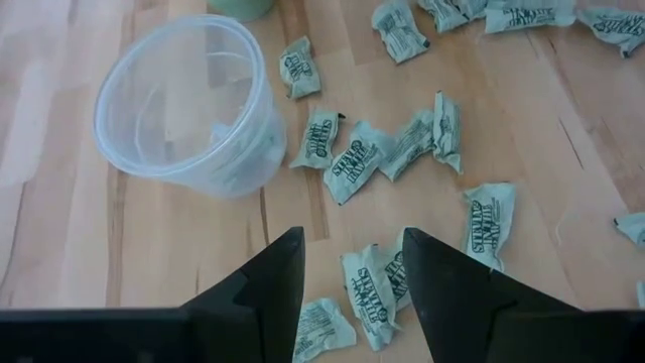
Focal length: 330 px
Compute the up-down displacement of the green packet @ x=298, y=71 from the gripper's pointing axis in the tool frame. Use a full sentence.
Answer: In the eye-in-hand camera, the up/down gap between the gripper's aim and the green packet @ x=298, y=71 is 2.1 inches up.
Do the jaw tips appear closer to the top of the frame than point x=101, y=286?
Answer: Yes.
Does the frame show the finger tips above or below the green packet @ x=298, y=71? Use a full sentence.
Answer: In the frame, the finger tips are below the green packet @ x=298, y=71.
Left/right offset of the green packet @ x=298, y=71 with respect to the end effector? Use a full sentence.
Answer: Relative to the jaws, the side-to-side position of the green packet @ x=298, y=71 is 1.3 inches left.
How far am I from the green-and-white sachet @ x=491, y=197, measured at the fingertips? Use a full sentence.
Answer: The green-and-white sachet @ x=491, y=197 sits 5.2 inches from the gripper's fingertips.
